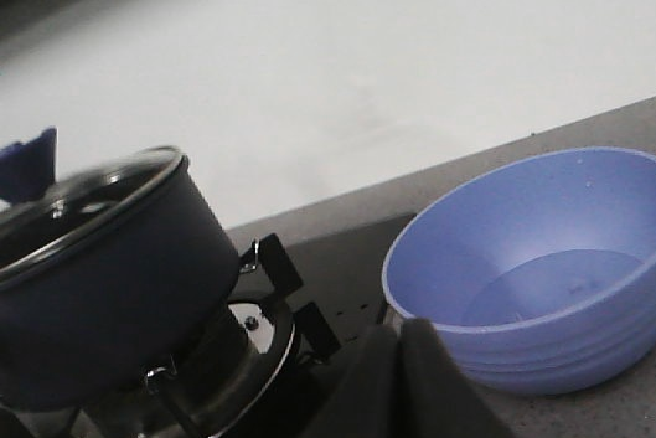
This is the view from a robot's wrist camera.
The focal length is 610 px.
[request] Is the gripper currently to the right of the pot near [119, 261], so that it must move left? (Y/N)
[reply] Y
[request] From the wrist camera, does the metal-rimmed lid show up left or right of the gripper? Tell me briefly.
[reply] Left!
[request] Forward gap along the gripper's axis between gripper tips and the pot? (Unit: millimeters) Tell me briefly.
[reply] About 194 millimetres.
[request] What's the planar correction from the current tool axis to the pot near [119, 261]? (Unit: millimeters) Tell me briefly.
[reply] Shift 146 millimetres left and 72 millimetres down.
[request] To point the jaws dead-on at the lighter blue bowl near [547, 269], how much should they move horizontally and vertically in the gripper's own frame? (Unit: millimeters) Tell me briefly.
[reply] You'd move 87 millimetres right and 89 millimetres down.
